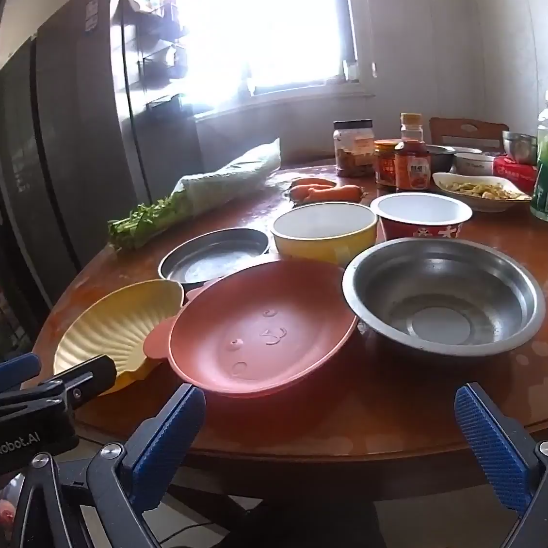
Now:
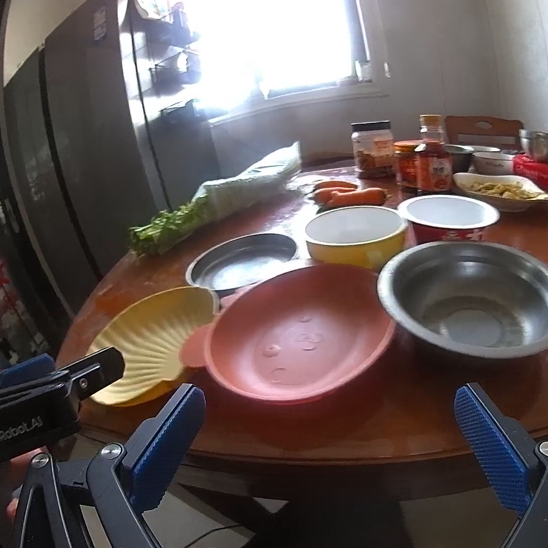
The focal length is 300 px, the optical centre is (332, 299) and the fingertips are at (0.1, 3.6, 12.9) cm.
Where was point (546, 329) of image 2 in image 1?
[517, 327]
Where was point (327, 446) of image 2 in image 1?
[285, 443]
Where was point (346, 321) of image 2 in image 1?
[310, 316]
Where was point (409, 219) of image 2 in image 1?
[379, 215]
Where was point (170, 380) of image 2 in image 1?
[133, 371]
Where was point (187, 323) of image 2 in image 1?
[156, 316]
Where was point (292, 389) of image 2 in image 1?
[252, 383]
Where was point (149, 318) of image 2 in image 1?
[119, 311]
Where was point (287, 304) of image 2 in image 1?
[252, 298]
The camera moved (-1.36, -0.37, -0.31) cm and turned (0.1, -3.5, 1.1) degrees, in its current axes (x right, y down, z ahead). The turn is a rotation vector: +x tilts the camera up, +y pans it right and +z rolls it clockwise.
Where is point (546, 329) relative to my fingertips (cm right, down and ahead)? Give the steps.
In image 1: (517, 327)
Lens distortion: too large to triangulate
Depth by eye ≈ 17.2 cm
Right of the camera ≈ 15.2 cm
Down from the camera ≈ 2.1 cm
From the fingertips = (right, down, depth) - fingertips = (15.2, 2.1, 17.2) - (0.1, 3.6, 12.9) = (15.1, -1.5, 4.3) cm
If I closed now, would that point be between the fingertips? no
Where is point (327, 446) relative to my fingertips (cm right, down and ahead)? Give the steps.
In image 1: (285, 443)
Lens distortion: too large to triangulate
Depth by eye ≈ 16.1 cm
Right of the camera ≈ -0.3 cm
Down from the camera ≈ 8.6 cm
From the fingertips = (right, down, depth) - fingertips = (-0.3, 8.6, 16.1) - (0.1, 3.6, 12.9) = (-0.4, 5.0, 3.2) cm
If I closed now, would that point be between the fingertips? no
